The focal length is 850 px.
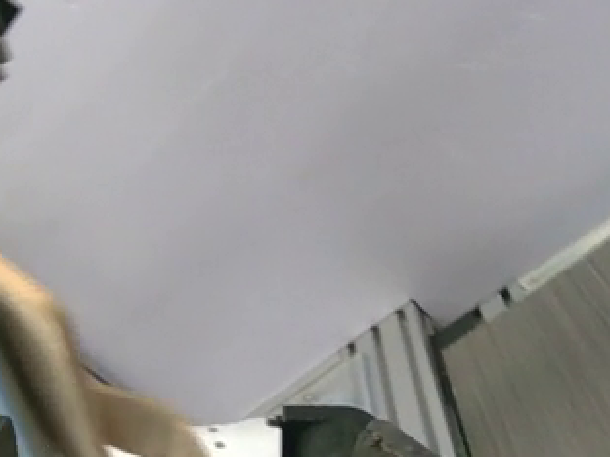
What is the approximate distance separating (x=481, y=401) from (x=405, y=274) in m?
0.187

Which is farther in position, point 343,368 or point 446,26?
point 343,368

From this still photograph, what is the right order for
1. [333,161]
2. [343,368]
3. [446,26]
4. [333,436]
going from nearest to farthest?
[333,436], [446,26], [333,161], [343,368]

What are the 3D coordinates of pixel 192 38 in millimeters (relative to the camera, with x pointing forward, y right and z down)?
(702, -93, -153)

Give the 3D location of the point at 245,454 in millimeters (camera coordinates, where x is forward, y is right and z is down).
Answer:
(497, -36, 136)

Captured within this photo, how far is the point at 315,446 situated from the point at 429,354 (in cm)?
27.7

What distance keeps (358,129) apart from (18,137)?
0.295 meters

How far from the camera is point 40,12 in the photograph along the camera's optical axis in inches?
26.94

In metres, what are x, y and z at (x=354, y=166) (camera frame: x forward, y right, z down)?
(0.762, 0.041, -0.052)

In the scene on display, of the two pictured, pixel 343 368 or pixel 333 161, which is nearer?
pixel 333 161

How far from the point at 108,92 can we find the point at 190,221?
0.138m

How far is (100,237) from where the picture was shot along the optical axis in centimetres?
78.2

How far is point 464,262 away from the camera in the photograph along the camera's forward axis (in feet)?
2.667

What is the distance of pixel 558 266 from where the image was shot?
763 millimetres

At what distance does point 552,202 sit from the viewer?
0.789m

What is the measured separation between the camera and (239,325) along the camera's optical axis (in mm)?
835

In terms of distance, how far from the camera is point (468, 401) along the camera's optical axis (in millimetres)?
668

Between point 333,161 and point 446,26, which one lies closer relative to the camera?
point 446,26

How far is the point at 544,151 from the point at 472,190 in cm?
6.6

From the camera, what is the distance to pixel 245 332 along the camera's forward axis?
0.839 m

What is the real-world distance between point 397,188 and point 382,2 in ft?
0.527

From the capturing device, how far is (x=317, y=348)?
33.49 inches

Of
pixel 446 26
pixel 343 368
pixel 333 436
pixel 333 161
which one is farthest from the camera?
pixel 343 368
